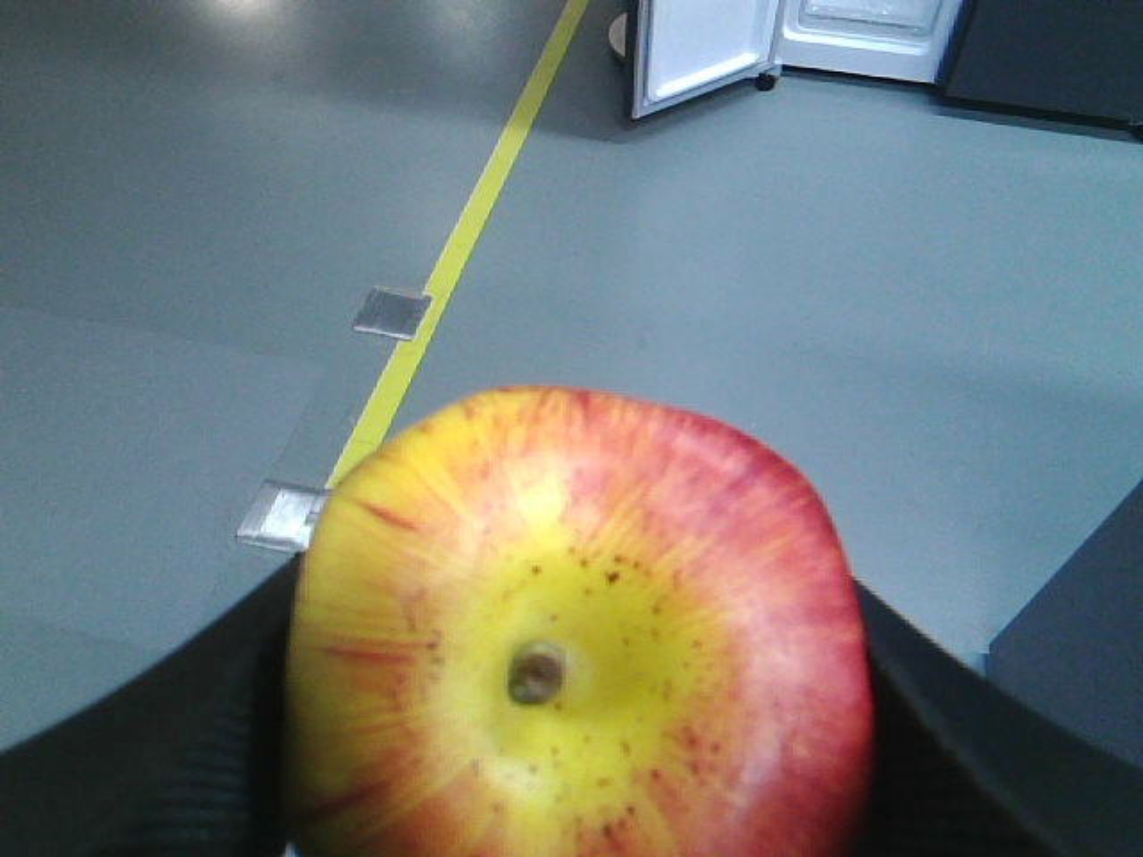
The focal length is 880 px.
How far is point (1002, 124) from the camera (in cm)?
196.7
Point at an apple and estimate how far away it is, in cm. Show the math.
Position in the image: (577, 638)
Edge pixels: (293, 622), (859, 622)
Span in pixels = 859 − 293 = 566 px
Actual span ≈ 6.3 cm
Depth = focal length × actual span / span in pixels = 880 × 6.3 / 566 = 9.8 cm
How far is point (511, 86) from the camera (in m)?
2.095
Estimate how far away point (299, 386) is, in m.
1.539
